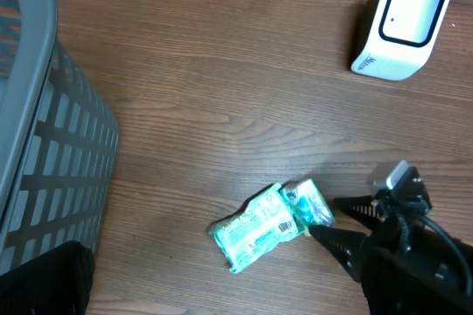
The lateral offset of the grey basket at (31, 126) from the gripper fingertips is 4 inches left.
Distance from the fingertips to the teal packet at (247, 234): 12 inches.
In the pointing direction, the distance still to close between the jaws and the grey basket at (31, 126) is 3 inches.
